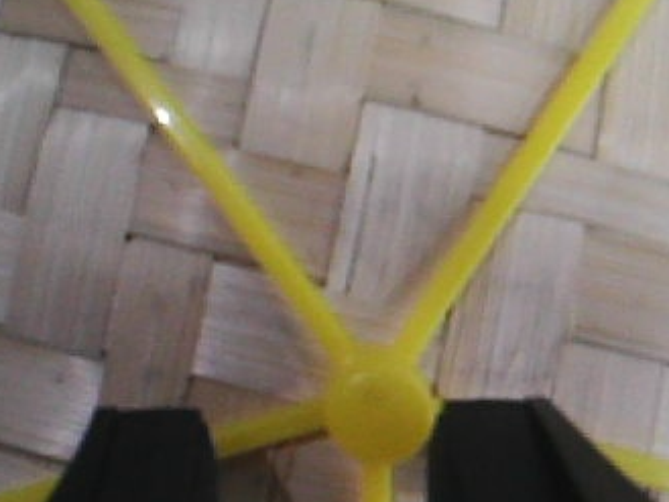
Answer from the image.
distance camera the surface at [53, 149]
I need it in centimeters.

The surface at [53, 149] lies at roughly 14.4 centimeters from the camera.

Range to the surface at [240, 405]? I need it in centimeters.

The range from the camera to the surface at [240, 405] is 14.0 centimeters.

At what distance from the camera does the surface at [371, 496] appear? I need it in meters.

The surface at [371, 496] lies at roughly 0.140 meters from the camera.

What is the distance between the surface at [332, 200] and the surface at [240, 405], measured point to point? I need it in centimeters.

The real-world distance between the surface at [332, 200] and the surface at [240, 405] is approximately 3.1 centimeters.

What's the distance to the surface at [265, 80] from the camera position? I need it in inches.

Seen from the camera, the surface at [265, 80] lies at a depth of 5.6 inches.

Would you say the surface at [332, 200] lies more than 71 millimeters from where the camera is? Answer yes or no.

Yes

